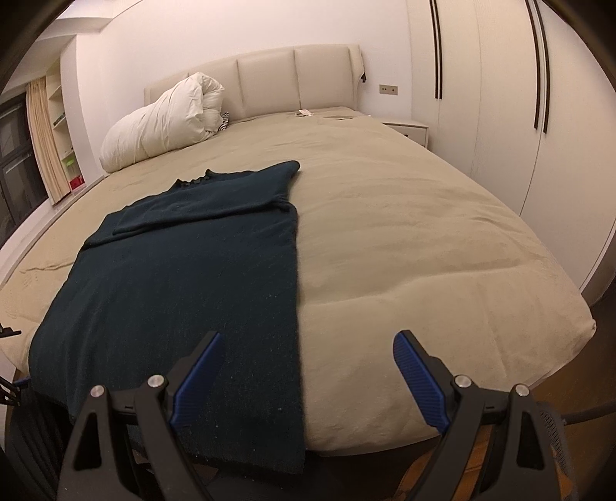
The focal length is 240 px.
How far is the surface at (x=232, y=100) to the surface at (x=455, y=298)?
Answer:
189cm.
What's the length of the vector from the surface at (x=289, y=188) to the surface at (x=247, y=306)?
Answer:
24cm.
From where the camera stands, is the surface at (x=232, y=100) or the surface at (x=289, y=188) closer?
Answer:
The surface at (x=289, y=188).
